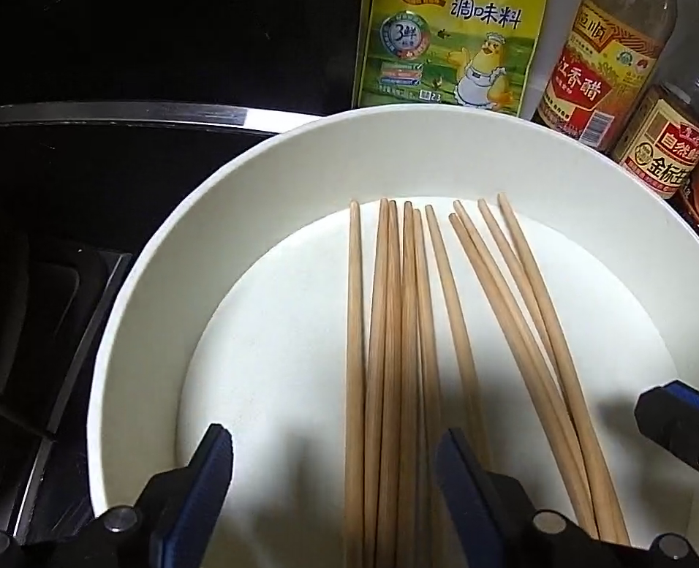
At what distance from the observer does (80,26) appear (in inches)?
10.05

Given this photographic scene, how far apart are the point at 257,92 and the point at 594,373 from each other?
280mm

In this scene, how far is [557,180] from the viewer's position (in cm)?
22.4

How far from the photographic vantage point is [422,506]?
15.9cm

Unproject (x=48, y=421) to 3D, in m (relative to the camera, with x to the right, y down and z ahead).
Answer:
(-0.150, 0.066, 0.179)

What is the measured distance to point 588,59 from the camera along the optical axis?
0.770ft

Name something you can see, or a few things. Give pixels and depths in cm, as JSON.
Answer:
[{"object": "pale wooden chopsticks", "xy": [391, 450], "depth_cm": 16.8}, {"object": "round white plate", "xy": [140, 328], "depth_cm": 14.3}]

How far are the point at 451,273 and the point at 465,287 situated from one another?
0.033 ft

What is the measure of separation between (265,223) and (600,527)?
20.8 centimetres

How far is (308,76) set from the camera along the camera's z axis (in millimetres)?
282

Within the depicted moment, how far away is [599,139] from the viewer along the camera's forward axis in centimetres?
27.5

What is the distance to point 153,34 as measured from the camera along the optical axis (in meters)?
0.262

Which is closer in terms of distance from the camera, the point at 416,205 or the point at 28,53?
the point at 416,205

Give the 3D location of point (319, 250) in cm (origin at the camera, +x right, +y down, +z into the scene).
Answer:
(-1.5, -1.7, 22.1)

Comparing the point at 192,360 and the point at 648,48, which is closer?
the point at 192,360

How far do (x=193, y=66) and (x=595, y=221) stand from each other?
0.931ft

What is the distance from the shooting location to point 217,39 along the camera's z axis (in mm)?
264

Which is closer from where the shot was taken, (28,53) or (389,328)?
(389,328)
